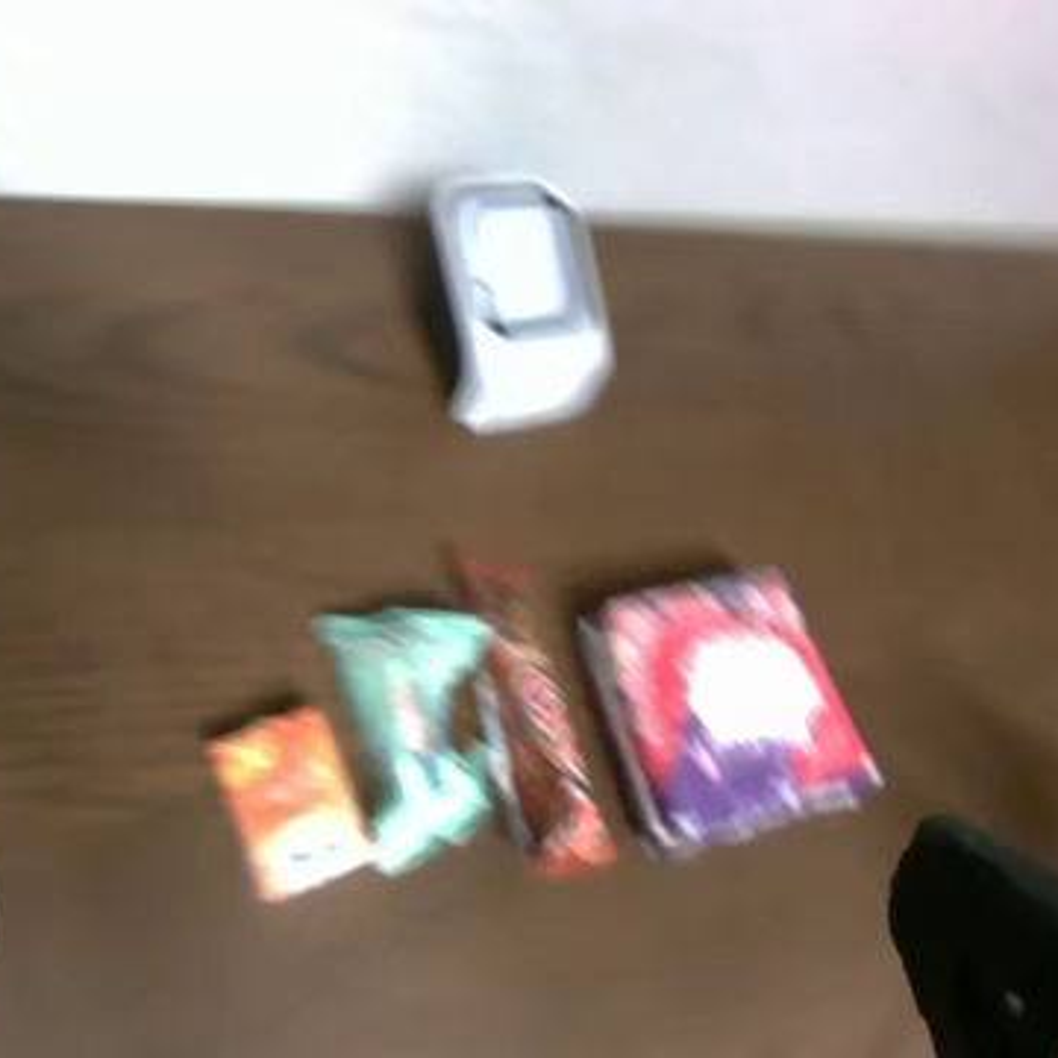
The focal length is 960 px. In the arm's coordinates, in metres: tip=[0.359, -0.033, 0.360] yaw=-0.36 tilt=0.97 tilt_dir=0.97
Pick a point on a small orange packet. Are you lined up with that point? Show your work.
Small orange packet: pixel (274, 759)
Going straight down, the gripper lands at: (147, 981)
Gap right in the picture ≈ 0.041 m
Gap up in the picture ≈ 0.092 m
Picture right, in the arm's axes = (cos(yaw), sin(yaw)) = (cos(-0.36), sin(-0.36)) = (0.936, -0.352)
Picture up, in the arm's axes = (-sin(yaw), cos(yaw)) = (0.352, 0.936)
Move = gap right × picture right + gap up × picture up = 0.041 × (0.936, -0.352) + 0.092 × (0.352, 0.936) = (0.071, 0.072) m
Goal = tip + move = (0.359, -0.033) + (0.071, 0.072) = (0.430, 0.039) m
Length of the move = √(0.071² + 0.072²) = 0.101 m
Lined up (within 0.02 m)? 0.101 ≥ 0.02, so no
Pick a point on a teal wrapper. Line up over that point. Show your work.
Teal wrapper: pixel (407, 650)
Going straight down, the gripper lands at: (147, 981)
Gap right in the picture ≈ 0.098 m
Gap up in the picture ≈ 0.147 m
Picture right, in the arm's axes = (cos(yaw), sin(yaw)) = (cos(-0.36), sin(-0.36)) = (0.936, -0.352)
Picture up, in the arm's axes = (-sin(yaw), cos(yaw)) = (0.352, 0.936)
Move = gap right × picture right + gap up × picture up = 0.098 × (0.936, -0.352) + 0.147 × (0.352, 0.936) = (0.143, 0.103) m
Goal = tip + move = (0.359, -0.033) + (0.143, 0.103) = (0.502, 0.070) m
Length of the move = √(0.143² + 0.103²) = 0.176 m
Lined up before moving (within 0.02 m)? 0.176 ≥ 0.02, so no
